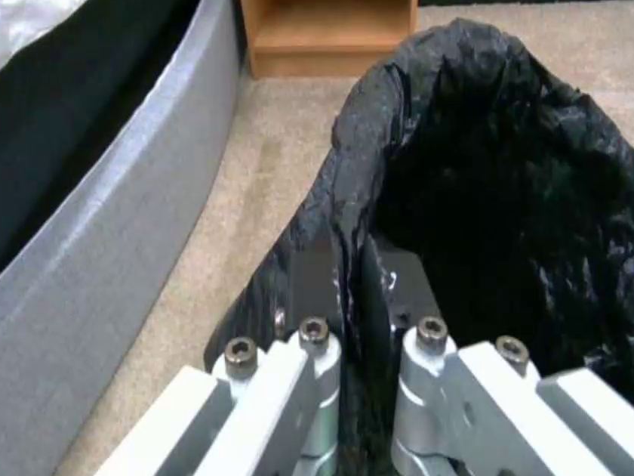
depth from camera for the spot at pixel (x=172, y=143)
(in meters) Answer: 0.590 meters
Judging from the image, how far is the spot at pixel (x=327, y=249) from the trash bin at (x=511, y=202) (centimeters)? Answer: 14.5 centimeters
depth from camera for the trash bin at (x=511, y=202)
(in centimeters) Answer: 21.2 centimeters
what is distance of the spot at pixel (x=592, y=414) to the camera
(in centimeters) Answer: 6.9 centimeters
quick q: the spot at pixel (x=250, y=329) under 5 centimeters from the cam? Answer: no
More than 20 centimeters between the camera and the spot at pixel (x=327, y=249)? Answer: no
